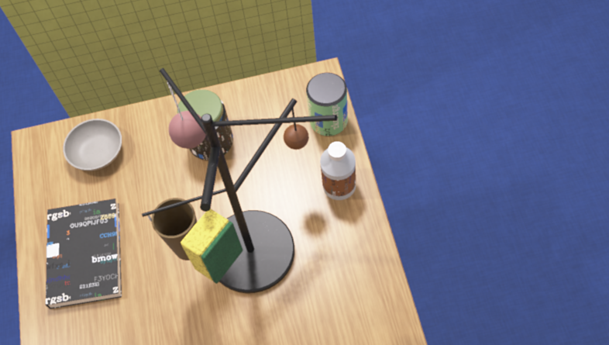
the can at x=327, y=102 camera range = 4.4 feet
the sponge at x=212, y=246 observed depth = 3.0 feet
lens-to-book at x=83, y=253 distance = 4.4 feet
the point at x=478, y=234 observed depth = 7.3 feet
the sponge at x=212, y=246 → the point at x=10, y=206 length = 5.5 feet
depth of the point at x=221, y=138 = 4.5 feet
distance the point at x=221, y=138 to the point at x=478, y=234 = 3.6 feet
